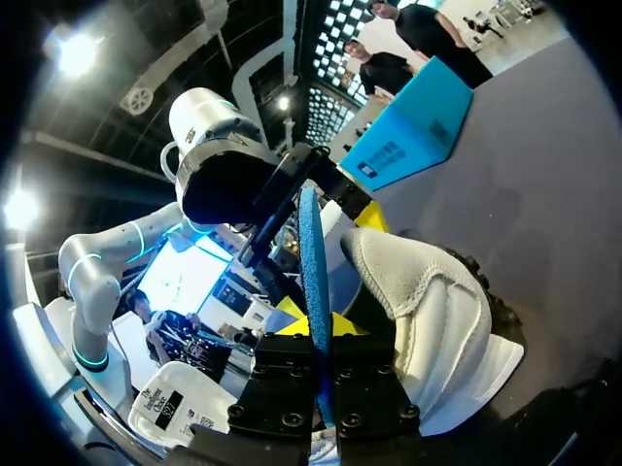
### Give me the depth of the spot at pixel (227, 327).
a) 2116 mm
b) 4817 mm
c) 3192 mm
c) 3192 mm

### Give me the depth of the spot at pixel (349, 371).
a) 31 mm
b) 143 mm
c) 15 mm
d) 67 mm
d) 67 mm

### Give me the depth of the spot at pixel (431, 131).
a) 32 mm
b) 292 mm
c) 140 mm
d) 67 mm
b) 292 mm

